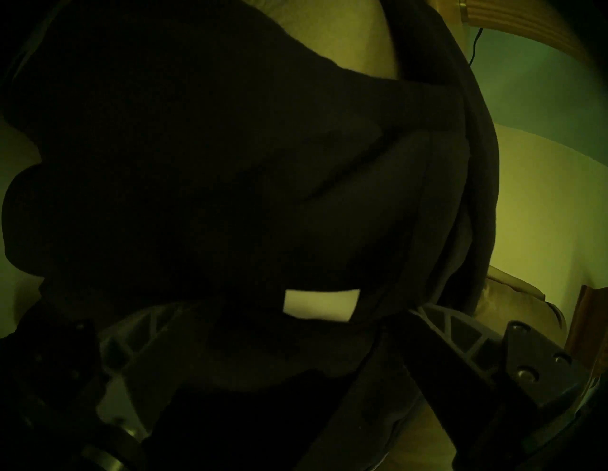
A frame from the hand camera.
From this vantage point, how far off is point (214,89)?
About 8.1 cm
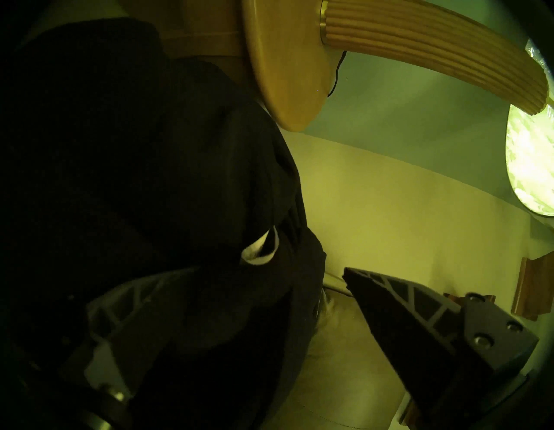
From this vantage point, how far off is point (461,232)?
About 92.5 cm
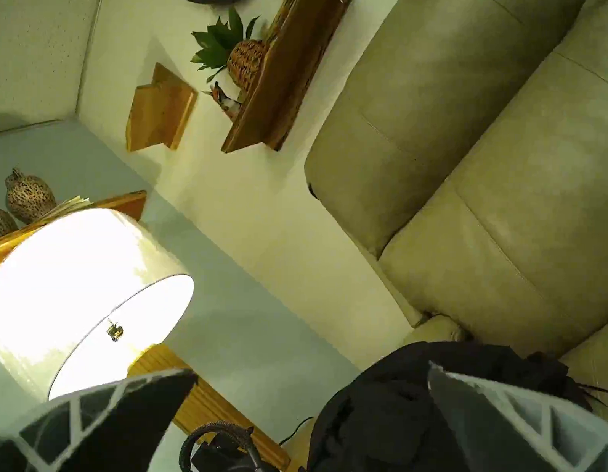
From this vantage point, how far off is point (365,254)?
About 89.5 cm
